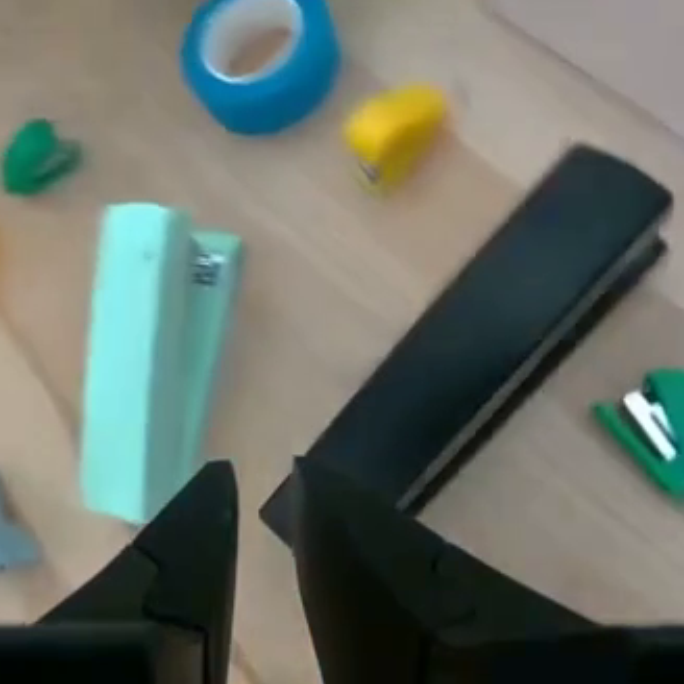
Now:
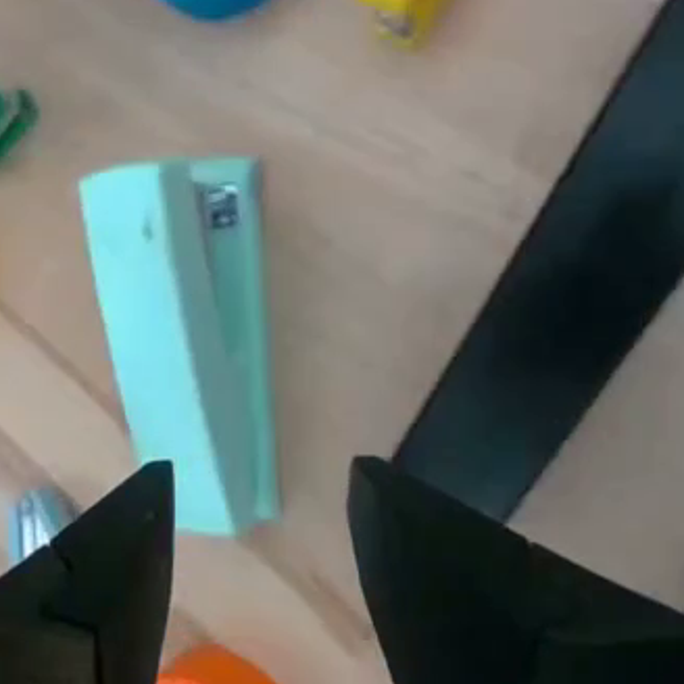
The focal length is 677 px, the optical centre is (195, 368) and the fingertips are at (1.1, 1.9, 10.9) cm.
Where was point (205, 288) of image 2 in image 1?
[178, 318]
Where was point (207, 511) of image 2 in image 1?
[124, 502]
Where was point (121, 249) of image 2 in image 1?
[124, 260]
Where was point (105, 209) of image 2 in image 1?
[120, 228]
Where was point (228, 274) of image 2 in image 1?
[197, 317]
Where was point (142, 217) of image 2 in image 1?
[146, 243]
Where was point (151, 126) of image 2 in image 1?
[169, 196]
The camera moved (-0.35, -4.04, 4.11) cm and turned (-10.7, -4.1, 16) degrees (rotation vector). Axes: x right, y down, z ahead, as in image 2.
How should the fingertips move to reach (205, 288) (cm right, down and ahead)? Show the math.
Same point in image 1: (178, 318)
Lens distortion: small
With the camera's turn undone = (178, 318) rotated by (10.7, 4.1, -16) degrees = (195, 189)
Parallax in y = 189 - 288 = -99 px
Pixels from centre = 189 - 368 = -179 px
Depth = (focal length * move down - pixels from centre * move ahead) / parallax = (677 * (-4.04) - (-179) * 4.11) / (-99) = (-2735.08 - (-735.69)) / (-99) = -1999.39 / (-99) = 20.2 cm
Right of the camera = (x - centre x) * depth / focal length = (205 - 195) * 20.2 / 677 = 0.3 cm
Down from the camera = (y - centre y) * depth / focal length = (288 - 368) * 20.2 / 677 = -2.4 cm
From the fingertips = (right, down, depth) - fingertips = (0.3, -2.4, 20.2) - (1.1, 1.9, 10.9) = (-0.8, -4.3, 9.3) cm
Between the fingers? no
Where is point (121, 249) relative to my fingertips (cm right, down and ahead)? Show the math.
Same point in image 1: (124, 260)
Lens distortion: small
With the camera's turn undone = (124, 260) rotated by (10.7, 4.1, -16) degrees = (124, 146)
Parallax in y = 146 - 249 = -103 px
Pixels from centre = 146 - 368 = -222 px
Depth = (focal length * move down - pixels from centre * move ahead) / parallax = (677 * (-4.04) - (-222) * 4.11) / (-103) = (-2735.08 - (-912.42)) / (-103) = -1822.66 / (-103) = 17.7 cm
Right of the camera = (x - centre x) * depth / focal length = (121 - 195) * 17.7 / 677 = -1.9 cm
Down from the camera = (y - centre y) * depth / focal length = (249 - 368) * 17.7 / 677 = -3.1 cm
From the fingertips = (right, down, depth) - fingertips = (-1.9, -3.1, 17.7) - (1.1, 1.9, 10.9) = (-3.0, -5.0, 6.8) cm
Between the fingers? no
